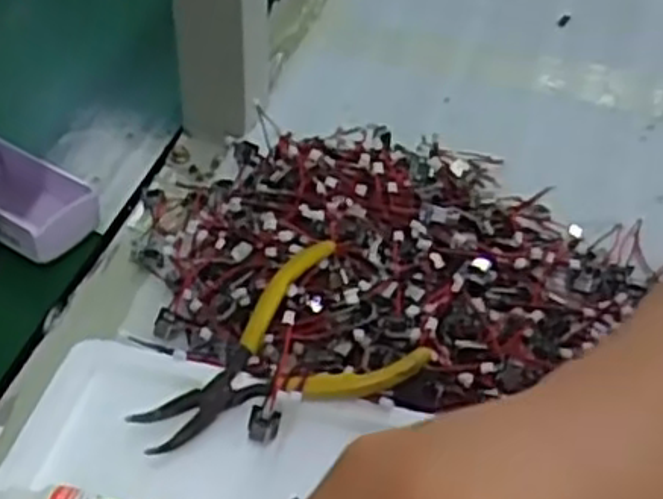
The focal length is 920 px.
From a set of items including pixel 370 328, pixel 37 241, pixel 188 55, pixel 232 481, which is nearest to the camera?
pixel 232 481

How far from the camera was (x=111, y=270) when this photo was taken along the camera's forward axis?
456 millimetres

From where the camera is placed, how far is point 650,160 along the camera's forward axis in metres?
0.519

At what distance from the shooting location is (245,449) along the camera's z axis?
0.361m

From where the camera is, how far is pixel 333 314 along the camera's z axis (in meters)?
0.396

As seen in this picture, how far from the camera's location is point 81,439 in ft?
1.152

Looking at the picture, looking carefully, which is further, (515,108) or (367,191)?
(515,108)

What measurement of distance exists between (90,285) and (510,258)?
20.2cm

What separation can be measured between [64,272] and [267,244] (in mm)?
118

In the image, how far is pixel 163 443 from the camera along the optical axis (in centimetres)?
35.5

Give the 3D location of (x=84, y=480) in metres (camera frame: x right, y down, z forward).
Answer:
(-0.091, 0.085, 0.335)

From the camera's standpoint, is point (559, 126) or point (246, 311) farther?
point (559, 126)

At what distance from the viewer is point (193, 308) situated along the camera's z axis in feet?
1.371

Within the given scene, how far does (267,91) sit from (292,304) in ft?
0.620

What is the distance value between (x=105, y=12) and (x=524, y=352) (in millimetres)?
496

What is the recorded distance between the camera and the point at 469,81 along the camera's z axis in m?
0.568

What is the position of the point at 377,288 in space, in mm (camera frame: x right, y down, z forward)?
(19, 17, 397)

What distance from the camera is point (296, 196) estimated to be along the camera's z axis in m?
0.434

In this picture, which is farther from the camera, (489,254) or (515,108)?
(515,108)

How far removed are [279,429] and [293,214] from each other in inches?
4.22

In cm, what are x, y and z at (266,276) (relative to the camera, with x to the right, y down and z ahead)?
(-3.0, 1.2, 42.0)

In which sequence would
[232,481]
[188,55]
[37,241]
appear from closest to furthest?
[232,481]
[37,241]
[188,55]

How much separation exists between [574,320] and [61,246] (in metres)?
0.250
